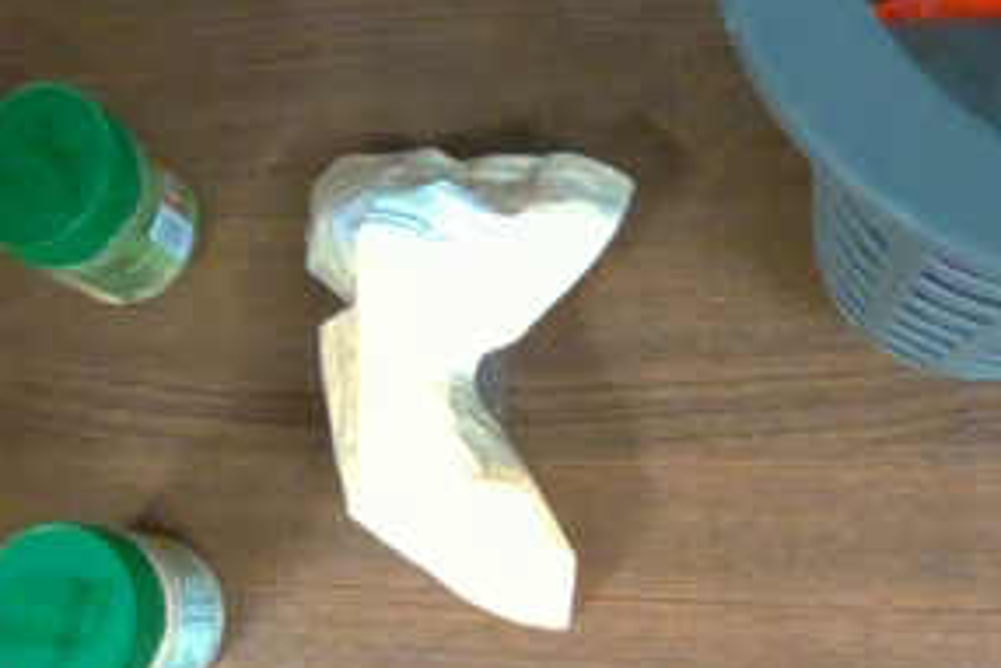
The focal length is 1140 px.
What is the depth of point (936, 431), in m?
0.419
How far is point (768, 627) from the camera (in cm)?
42.3
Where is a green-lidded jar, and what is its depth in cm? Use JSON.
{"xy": [71, 194], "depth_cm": 42.5}
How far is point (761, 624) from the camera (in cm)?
42.4
